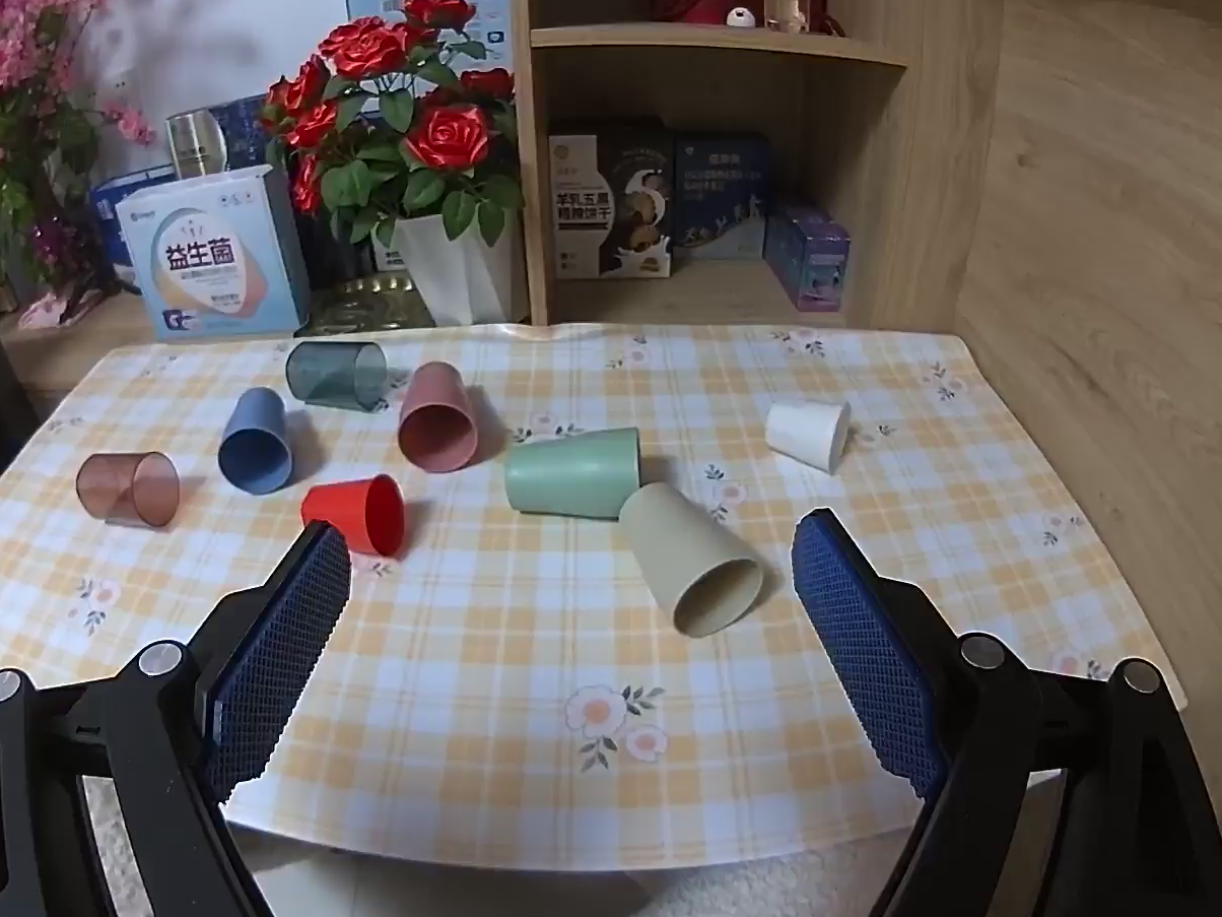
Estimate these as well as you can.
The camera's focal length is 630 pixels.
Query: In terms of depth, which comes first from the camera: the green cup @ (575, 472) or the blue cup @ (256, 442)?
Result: The green cup.
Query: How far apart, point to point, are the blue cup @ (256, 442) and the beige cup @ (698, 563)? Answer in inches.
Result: Approx. 17 inches.
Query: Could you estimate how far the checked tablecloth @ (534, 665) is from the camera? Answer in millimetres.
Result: Approx. 391 millimetres.
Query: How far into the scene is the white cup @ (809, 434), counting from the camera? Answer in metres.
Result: Approx. 0.52 metres.
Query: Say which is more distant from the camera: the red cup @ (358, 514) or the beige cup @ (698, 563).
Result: The red cup.
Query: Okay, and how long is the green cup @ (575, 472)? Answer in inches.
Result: Approx. 4 inches.
